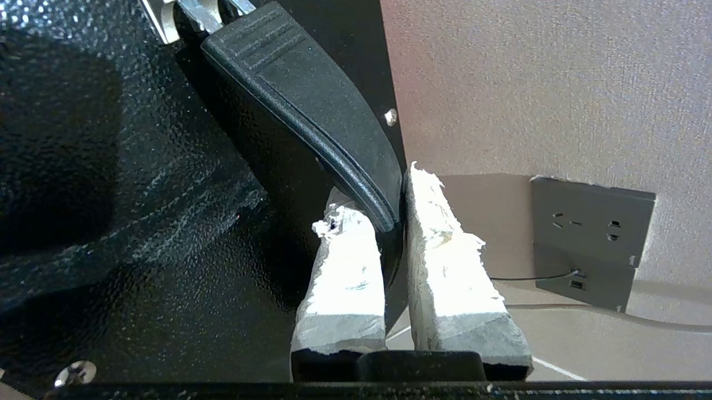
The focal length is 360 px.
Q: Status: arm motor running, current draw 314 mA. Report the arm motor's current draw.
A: The arm motor is drawing 314 mA.
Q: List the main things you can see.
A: Black handle, textured black panel, white gripper fingers, wall sockets, cable.
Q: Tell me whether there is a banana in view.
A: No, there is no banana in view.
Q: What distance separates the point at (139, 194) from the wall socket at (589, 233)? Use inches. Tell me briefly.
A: Roughly 14.2 inches in a straight line.
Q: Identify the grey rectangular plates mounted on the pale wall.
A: They are wall socket plates.
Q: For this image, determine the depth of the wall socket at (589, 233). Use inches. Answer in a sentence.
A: I'd say 12.9 inches.
